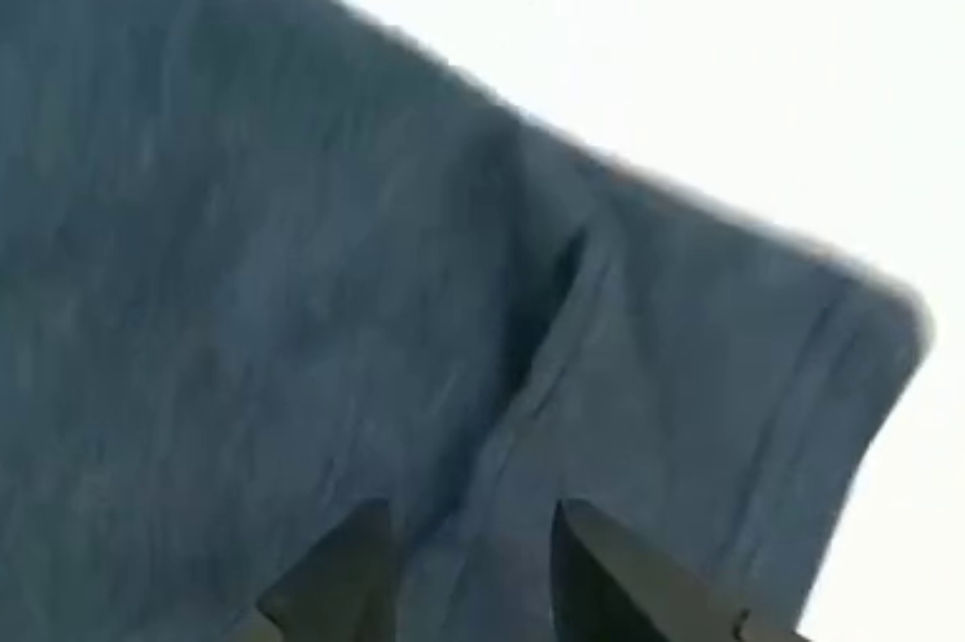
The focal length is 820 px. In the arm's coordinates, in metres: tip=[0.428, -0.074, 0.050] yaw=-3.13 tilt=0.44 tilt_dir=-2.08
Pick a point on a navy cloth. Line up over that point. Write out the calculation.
Navy cloth: at (94, 273)
Going straight down, the gripper lands at: (386, 501)
Offset right in the image ≈ -0.054 m
Offset up in the image ≈ 0.042 m
Image right, in the arm's axes = (cos(yaw), sin(yaw)) = (cos(-3.13), sin(-3.13)) = (-1.000, -0.012)
Image up, in the arm's axes = (-sin(yaw), cos(yaw)) = (0.012, -1.000)
Move = offset right × image right + offset up × image up = -0.054 × (-1.000, -0.012) + 0.042 × (0.012, -1.000) = (0.055, -0.041) m
Target = tip + move = (0.428, -0.074) + (0.055, -0.041) = (0.483, -0.115) m
Distance to move = √(0.055² + (-0.041)²) = 0.069 m
Lined up to begin with (within 0.02 m)? 0.069 ≥ 0.02, so no
